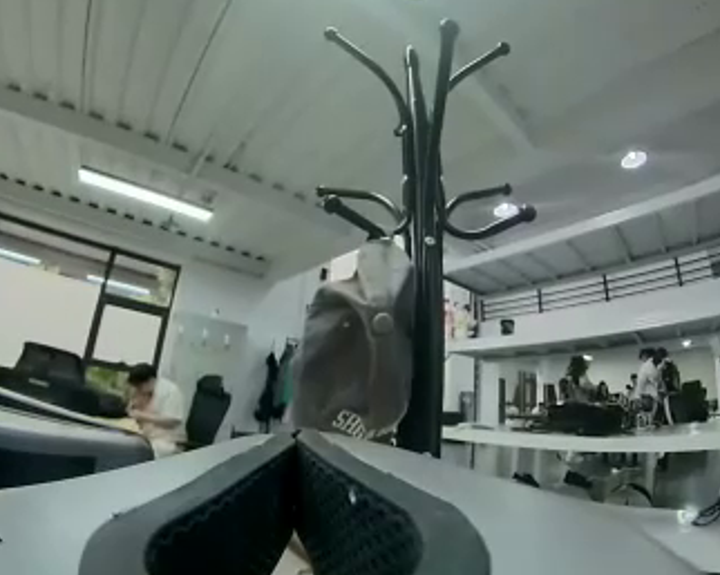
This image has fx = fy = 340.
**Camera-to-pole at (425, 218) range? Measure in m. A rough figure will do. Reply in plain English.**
The camera is 0.4 m from the pole at (425, 218).

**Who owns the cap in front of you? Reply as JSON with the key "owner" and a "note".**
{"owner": null, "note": "I can't tell who owns the cap from a photo."}

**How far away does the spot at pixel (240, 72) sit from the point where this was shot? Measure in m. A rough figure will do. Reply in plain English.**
The camera is 1.7 m from the spot at pixel (240, 72).

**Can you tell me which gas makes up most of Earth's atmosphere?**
Nitrogen makes up most of Earth's atmosphere.

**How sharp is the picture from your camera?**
Somewhat soft and blurry

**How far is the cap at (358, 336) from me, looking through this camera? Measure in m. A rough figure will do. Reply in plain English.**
It's roughly 0.3 m from the lens.

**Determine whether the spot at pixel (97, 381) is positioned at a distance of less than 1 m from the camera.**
no

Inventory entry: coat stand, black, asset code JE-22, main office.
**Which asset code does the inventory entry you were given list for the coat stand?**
The asset code listed is JE-22.

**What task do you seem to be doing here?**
Hanging up or removing a cap

